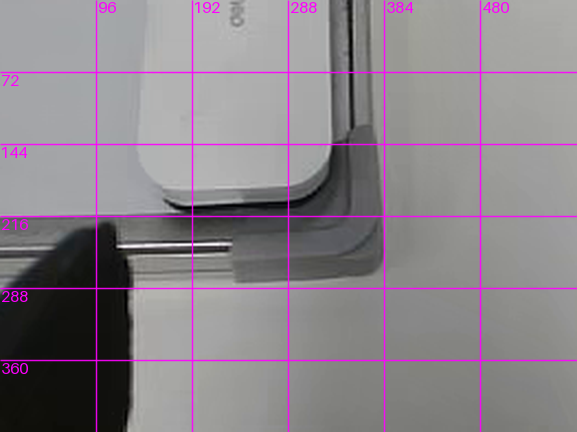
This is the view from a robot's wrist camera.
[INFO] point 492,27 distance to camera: 402 mm
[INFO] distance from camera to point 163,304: 357 mm
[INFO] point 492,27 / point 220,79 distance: 114 mm
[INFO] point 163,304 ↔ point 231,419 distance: 44 mm
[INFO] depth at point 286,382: 343 mm
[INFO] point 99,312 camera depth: 111 mm
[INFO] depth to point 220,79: 354 mm
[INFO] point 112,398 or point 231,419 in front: point 112,398
